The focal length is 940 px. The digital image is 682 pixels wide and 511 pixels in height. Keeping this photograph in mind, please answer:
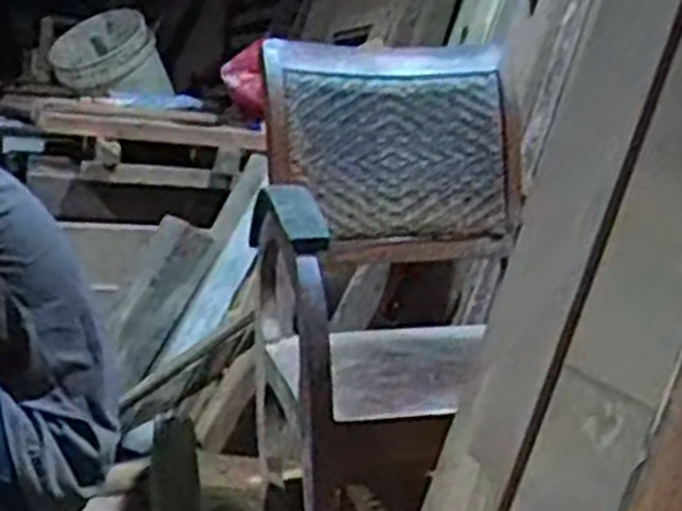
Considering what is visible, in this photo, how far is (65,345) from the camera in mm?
1074

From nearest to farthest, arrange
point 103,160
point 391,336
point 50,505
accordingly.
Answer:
point 50,505, point 391,336, point 103,160

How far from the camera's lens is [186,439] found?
1.288 m

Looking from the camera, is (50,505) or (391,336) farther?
(391,336)

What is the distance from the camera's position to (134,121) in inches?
82.73

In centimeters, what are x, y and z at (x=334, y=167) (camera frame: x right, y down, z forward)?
(-1.2, -14.7, 156.7)

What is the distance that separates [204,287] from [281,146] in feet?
1.740

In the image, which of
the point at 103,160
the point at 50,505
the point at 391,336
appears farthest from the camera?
the point at 103,160

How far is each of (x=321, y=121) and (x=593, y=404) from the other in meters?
0.894

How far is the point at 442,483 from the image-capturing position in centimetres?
92.6

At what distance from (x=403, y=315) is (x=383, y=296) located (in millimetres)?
64

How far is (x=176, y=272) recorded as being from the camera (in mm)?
1939

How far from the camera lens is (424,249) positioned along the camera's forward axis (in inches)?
64.18

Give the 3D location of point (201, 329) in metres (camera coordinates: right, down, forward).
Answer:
(-0.285, 0.152, 1.921)

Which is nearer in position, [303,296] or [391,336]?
[303,296]

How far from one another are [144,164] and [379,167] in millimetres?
686

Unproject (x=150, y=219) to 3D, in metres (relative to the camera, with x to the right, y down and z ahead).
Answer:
(-0.413, -0.079, 2.033)

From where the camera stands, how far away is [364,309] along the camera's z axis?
1.848 metres

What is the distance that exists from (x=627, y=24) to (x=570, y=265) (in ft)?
0.974

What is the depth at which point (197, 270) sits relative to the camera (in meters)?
1.981

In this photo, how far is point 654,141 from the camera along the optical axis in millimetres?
817

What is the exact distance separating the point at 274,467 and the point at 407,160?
22.12 inches

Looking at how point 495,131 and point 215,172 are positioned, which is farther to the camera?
point 215,172
